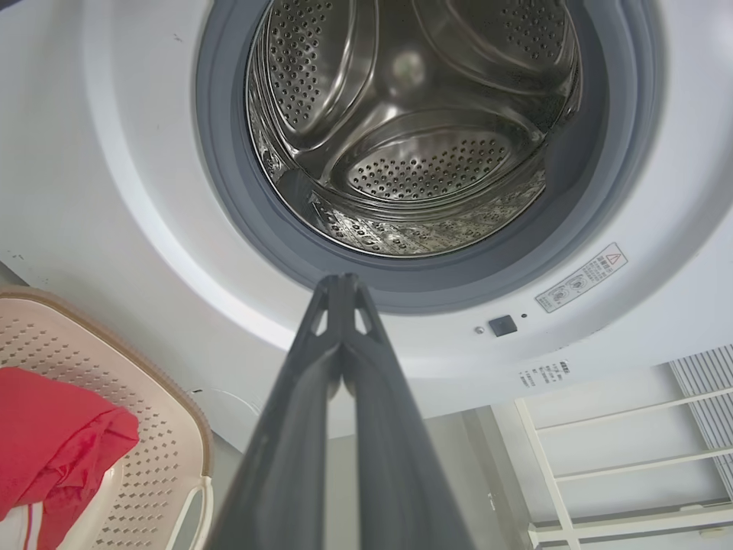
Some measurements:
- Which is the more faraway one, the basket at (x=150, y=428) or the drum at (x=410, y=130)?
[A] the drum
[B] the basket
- [A]
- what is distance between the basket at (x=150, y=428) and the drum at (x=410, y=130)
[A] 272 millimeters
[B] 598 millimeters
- [B]
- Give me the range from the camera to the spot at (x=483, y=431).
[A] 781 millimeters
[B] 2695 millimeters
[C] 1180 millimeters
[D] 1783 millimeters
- [D]
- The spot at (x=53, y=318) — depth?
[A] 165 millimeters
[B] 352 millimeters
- [B]
